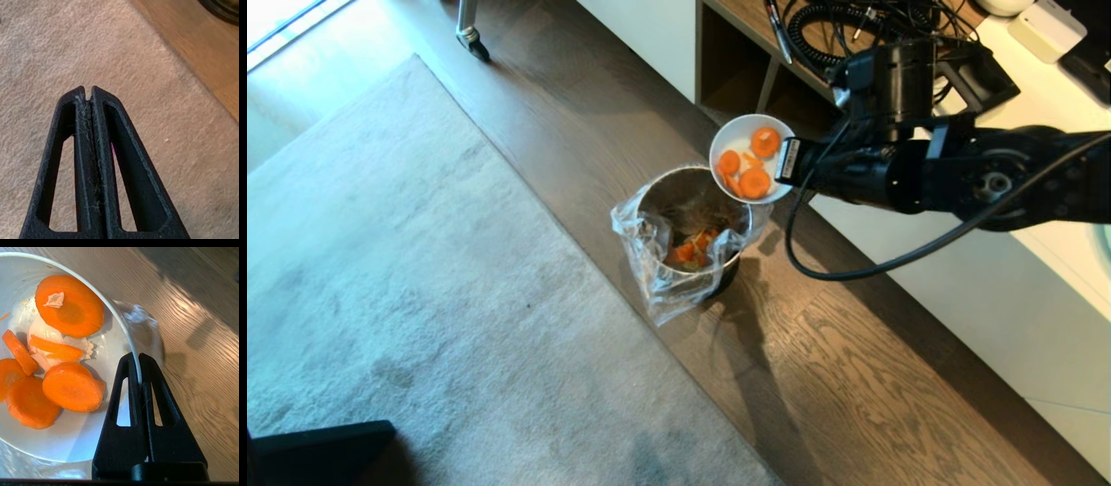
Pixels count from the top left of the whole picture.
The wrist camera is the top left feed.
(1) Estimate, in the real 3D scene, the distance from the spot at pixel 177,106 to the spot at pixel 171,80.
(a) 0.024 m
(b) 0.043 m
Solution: b
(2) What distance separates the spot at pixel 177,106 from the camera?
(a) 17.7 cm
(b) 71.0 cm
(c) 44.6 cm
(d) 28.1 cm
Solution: b
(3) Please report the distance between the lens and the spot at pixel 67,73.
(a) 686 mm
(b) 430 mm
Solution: a
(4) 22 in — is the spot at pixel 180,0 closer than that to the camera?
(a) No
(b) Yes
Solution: a
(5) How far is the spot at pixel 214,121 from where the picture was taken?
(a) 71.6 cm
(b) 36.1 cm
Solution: a
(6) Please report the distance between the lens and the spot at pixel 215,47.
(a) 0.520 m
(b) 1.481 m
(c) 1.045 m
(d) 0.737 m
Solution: d
